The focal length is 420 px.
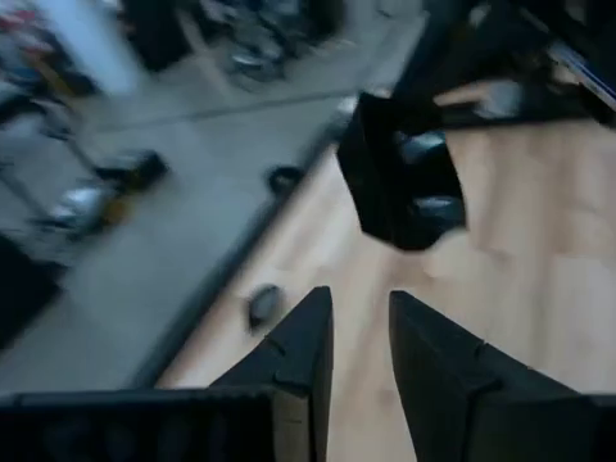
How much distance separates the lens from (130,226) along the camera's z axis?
2946mm

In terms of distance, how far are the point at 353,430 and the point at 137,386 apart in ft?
0.88

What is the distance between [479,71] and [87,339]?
2.34 meters

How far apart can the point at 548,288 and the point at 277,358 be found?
42.2cm

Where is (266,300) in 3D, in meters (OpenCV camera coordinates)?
(-0.053, 0.090, 0.537)

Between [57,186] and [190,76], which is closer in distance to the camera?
[57,186]

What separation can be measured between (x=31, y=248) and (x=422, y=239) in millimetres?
3404

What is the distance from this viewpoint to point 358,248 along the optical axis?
561mm

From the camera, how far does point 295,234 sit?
2.103 feet

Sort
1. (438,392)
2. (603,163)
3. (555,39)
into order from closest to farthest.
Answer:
(438,392), (555,39), (603,163)

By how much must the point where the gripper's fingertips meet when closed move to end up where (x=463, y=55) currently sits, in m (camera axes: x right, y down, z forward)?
(0.066, -0.111, 0.103)

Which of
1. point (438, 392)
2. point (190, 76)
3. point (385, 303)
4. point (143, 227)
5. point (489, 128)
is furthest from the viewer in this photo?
point (190, 76)

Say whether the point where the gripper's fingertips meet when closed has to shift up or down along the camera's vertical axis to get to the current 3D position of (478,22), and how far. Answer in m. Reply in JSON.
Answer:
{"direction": "up", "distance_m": 0.125}

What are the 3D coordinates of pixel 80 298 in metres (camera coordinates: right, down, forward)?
(-1.328, 0.394, 2.469)

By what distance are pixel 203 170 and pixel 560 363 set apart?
3.11 metres

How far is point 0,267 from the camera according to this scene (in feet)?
7.51

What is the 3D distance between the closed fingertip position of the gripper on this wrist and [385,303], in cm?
37.7

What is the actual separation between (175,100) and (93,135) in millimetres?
974

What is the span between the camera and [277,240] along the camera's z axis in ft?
2.12

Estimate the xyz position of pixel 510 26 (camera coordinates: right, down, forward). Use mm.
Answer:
(97, -98, 195)

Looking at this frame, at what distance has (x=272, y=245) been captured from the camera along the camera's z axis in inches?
25.16

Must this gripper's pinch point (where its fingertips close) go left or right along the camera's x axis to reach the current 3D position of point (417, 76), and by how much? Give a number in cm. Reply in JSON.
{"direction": "right", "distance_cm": 4.5}

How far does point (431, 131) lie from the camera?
255 mm

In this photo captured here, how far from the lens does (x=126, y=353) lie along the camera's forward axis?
1.94 meters

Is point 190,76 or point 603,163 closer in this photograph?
point 603,163

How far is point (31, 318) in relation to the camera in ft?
7.94
